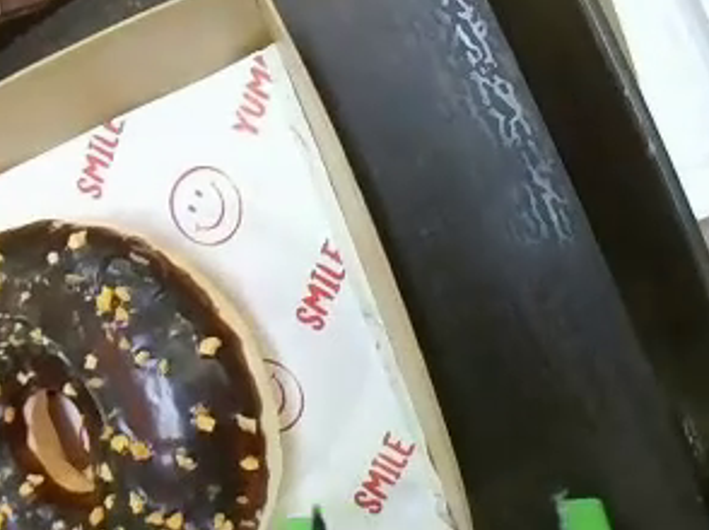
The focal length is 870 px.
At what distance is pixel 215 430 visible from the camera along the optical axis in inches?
6.18

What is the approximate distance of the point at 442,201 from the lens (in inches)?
7.36

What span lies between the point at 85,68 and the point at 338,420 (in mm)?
85

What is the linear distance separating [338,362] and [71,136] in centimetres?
7.3

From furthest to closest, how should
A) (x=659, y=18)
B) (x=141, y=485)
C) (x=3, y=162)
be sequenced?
(x=659, y=18) → (x=3, y=162) → (x=141, y=485)

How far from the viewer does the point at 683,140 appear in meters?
0.348

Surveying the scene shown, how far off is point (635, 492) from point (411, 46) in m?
0.111

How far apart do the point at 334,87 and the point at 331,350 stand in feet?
0.194

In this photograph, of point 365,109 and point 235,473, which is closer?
point 235,473

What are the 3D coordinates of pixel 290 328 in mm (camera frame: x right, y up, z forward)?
(-13, -13, 172)

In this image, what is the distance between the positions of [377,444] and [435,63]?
81 mm

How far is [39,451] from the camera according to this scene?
0.166 meters

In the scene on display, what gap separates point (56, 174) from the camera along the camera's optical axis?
0.177m

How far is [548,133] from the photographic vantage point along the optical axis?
182mm

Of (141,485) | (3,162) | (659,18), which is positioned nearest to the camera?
(141,485)

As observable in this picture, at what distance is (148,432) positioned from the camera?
155 mm

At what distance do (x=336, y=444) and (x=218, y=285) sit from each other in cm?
4.0

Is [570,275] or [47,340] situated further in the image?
[570,275]

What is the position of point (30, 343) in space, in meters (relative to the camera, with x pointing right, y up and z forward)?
(-0.062, -0.015, 0.159)

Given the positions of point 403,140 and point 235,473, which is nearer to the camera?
point 235,473

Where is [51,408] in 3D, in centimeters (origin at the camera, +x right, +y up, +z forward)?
(-6.1, -2.8, 16.6)

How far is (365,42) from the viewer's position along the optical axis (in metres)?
0.188

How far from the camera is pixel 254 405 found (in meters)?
0.162
